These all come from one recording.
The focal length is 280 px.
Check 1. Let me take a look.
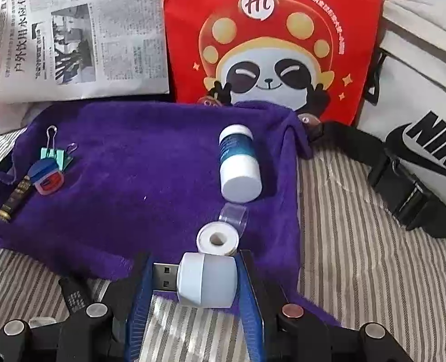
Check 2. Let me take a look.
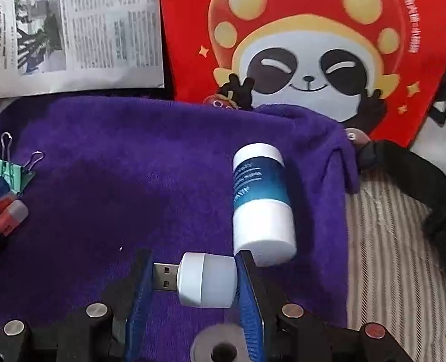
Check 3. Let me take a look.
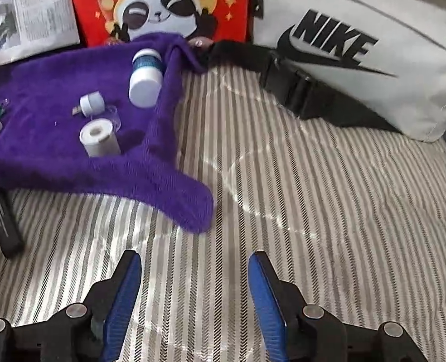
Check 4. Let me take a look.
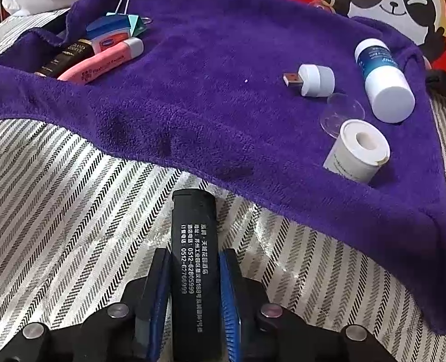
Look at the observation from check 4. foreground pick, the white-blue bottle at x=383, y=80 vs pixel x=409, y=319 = pixel x=409, y=319
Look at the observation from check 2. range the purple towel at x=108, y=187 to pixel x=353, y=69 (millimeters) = 210
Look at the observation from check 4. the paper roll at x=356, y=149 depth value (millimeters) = 126
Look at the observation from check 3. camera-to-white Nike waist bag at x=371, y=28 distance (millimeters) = 214
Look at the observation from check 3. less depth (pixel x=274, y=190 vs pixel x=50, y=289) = pixel x=50, y=289
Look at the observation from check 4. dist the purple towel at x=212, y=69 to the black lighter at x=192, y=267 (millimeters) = 150
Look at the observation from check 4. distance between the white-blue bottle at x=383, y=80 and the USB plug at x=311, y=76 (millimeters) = 55
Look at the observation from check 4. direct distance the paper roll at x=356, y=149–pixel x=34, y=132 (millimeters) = 204
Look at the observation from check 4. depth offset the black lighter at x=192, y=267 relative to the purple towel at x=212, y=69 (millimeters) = -88
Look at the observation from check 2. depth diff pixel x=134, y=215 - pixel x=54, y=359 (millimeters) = 135
